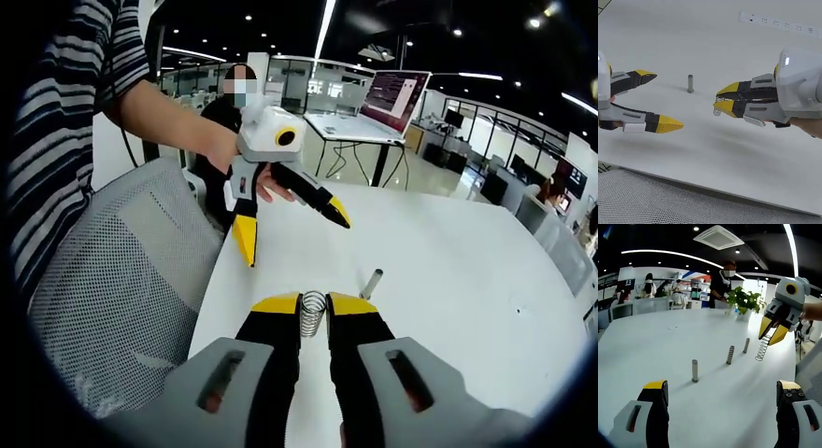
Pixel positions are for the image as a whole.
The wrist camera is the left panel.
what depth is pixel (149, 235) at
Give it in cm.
18.3
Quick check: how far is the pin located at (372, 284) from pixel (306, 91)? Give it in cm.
550.2
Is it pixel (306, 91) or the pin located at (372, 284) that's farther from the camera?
pixel (306, 91)
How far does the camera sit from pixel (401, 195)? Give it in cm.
58.9
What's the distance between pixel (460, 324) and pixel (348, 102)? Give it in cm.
545.7
